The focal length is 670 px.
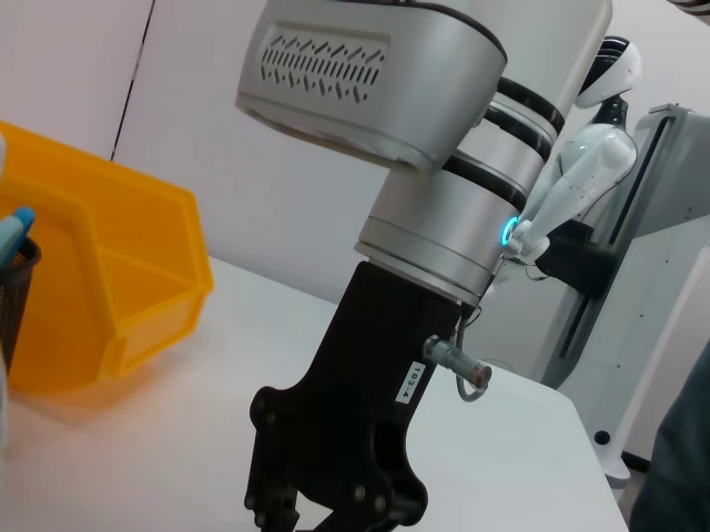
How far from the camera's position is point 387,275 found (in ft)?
0.871

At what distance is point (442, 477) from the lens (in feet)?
1.506

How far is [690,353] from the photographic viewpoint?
2.614 meters

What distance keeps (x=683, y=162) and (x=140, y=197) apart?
171.0cm

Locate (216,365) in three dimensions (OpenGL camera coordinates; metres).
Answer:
(-0.099, -0.073, -0.512)

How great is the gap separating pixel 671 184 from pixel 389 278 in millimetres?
1798

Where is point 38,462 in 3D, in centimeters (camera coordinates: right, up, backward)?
(-15.0, -9.4, -33.1)

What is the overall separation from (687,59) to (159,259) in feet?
7.326

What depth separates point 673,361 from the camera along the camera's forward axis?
263.0cm

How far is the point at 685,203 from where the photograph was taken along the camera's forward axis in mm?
1825

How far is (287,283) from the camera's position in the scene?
2.720 feet

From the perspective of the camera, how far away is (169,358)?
0.495 m

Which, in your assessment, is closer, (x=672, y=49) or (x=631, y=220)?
(x=631, y=220)

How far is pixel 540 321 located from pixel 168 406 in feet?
6.785

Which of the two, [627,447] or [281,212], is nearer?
[281,212]

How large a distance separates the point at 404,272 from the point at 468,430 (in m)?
0.330

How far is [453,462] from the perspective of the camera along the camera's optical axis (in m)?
0.486

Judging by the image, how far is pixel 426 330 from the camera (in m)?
0.262

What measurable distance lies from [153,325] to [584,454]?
0.393m

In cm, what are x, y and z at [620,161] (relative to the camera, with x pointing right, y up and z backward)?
(70.4, 27.8, -175.7)

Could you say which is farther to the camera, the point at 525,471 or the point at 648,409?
the point at 648,409

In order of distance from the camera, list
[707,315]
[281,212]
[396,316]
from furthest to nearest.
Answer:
[707,315] → [281,212] → [396,316]

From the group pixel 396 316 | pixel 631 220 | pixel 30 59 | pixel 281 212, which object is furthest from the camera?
pixel 631 220
